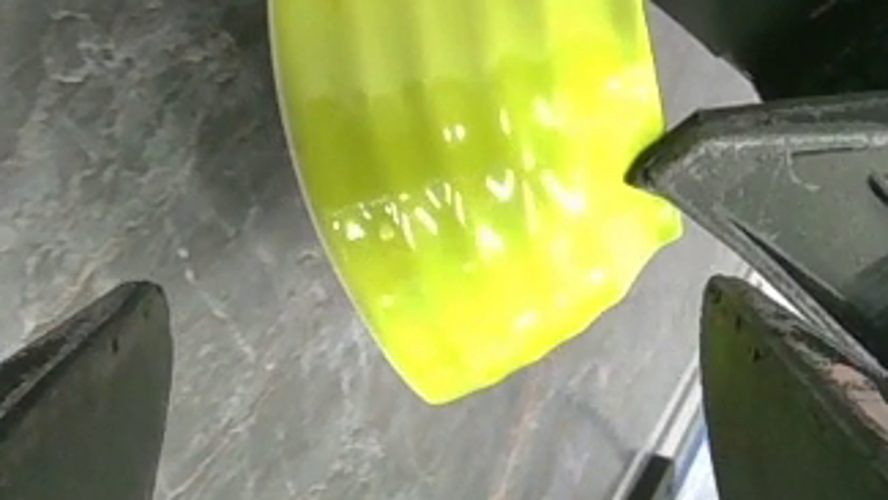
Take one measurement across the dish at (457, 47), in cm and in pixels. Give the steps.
Actual span: about 5.4 cm
Opposite edges: (277, 96), (646, 22)
Span in pixels = sqrt((646 - 277)^2 + (96 - 22)^2) = 376 px
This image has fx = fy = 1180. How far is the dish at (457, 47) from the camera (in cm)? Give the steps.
Depth = focal length * actual span / span in pixels = 1180 * 5.4 / 376 = 16.9 cm
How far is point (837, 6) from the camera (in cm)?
25.8
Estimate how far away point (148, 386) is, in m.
0.136
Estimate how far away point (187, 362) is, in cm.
20.7
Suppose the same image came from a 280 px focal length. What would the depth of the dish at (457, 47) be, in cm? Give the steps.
Depth = focal length * actual span / span in pixels = 280 * 5.4 / 376 = 4.0 cm
